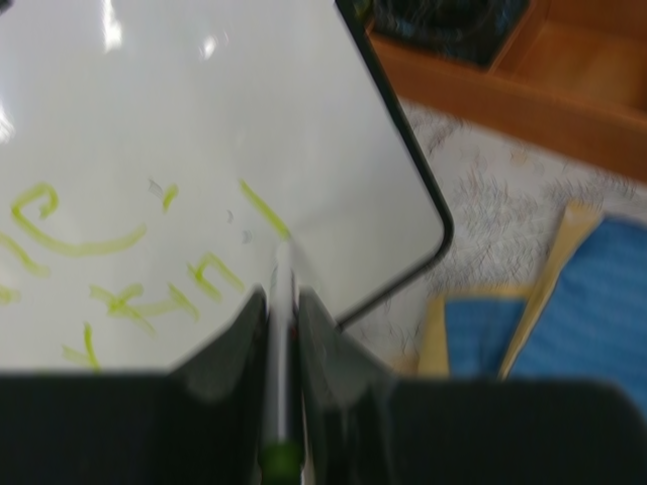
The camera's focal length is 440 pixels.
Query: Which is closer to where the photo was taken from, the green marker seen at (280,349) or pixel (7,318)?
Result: green marker seen at (280,349)
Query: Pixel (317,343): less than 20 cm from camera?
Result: yes
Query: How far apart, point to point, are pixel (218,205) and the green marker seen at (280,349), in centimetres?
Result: 10.3
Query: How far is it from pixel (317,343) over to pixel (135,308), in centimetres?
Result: 14.1
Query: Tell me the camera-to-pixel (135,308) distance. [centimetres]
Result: 20.4
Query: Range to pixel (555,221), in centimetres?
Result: 26.6
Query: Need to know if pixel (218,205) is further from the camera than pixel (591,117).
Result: no
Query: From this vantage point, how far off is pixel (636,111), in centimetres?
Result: 27.3
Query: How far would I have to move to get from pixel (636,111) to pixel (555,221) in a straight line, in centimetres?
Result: 8.2
